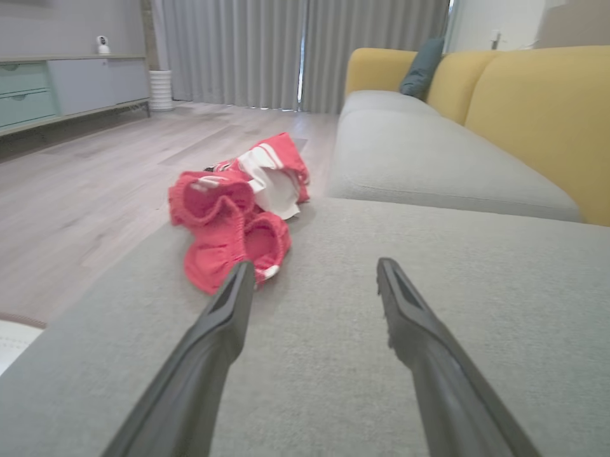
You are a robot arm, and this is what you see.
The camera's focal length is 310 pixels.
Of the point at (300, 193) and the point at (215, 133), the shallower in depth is the point at (300, 193).
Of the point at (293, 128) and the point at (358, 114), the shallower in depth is the point at (358, 114).
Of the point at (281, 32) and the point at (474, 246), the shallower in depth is the point at (474, 246).
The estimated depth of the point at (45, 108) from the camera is 1.86 metres.
